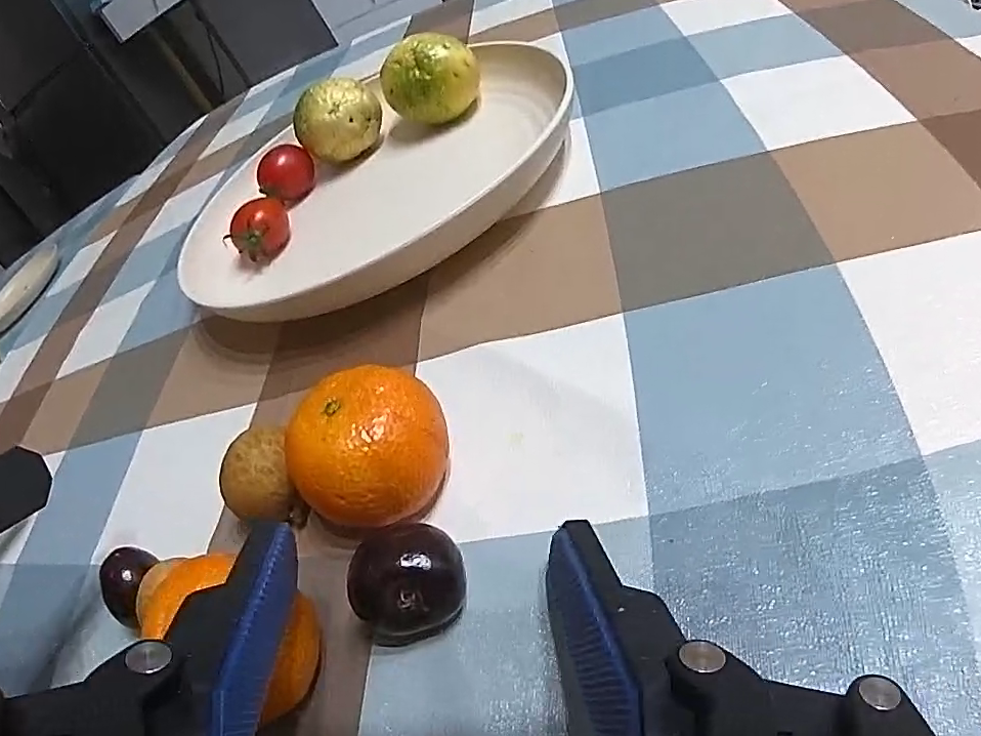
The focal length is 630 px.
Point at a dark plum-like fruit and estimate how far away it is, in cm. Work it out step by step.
Location: (403, 582)
Endpoints: (348, 599), (463, 566)
Span in the image = sqrt((463 - 348)^2 + (599 - 566)^2) = 120 px
Physical span: about 2.6 cm
Distance = focal length * physical span / span in the image = 630 * 2.6 / 120 = 13.7 cm
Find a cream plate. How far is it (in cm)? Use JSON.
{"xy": [376, 221], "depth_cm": 26.7}
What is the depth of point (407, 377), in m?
0.16
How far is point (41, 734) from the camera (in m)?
0.06
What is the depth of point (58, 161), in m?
2.06
